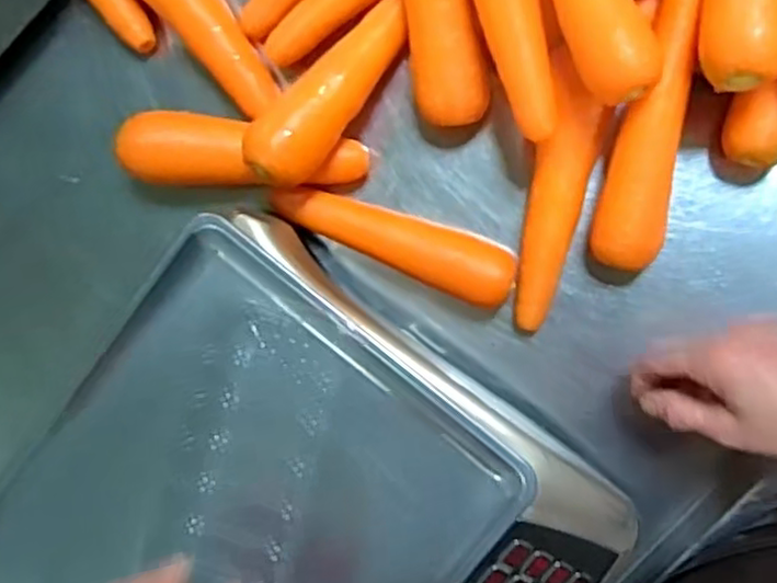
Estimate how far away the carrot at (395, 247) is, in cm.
49.3
